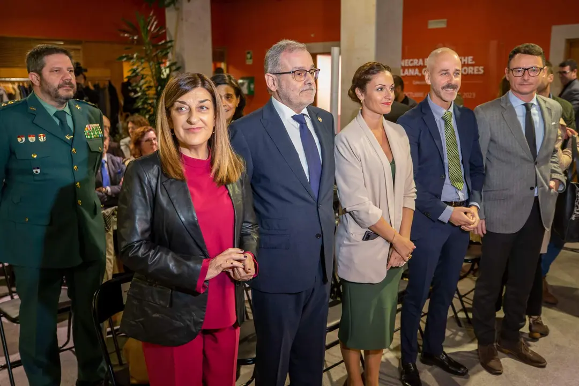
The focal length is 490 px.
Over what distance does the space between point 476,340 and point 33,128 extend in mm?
3184

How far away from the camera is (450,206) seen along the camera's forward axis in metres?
2.86

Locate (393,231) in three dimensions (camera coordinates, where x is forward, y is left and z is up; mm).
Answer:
(2539, -535, -197)

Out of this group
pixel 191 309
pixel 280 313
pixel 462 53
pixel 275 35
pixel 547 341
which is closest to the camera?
pixel 191 309

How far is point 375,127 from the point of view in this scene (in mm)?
2613

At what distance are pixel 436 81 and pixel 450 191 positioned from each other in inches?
25.5

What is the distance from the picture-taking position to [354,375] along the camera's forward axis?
8.91 feet

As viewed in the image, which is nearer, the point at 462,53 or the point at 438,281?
the point at 438,281

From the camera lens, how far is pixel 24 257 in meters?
2.63

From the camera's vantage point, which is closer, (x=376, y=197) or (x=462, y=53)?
(x=376, y=197)

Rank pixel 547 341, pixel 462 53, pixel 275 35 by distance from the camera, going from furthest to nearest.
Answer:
pixel 275 35 > pixel 462 53 > pixel 547 341

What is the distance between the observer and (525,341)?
3.54m

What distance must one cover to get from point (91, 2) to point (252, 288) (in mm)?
8528

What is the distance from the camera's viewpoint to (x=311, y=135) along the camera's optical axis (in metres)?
2.31

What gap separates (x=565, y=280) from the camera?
188 inches

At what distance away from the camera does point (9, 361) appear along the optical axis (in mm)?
2820

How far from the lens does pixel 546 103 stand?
3.14 meters

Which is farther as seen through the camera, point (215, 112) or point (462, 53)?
point (462, 53)

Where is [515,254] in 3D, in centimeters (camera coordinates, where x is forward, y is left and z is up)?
(325, -148, -41)

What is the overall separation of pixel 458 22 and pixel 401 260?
5.92 meters

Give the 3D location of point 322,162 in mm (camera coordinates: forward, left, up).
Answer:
(2297, -153, 143)

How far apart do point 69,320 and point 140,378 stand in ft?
3.49

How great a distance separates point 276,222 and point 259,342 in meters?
0.58
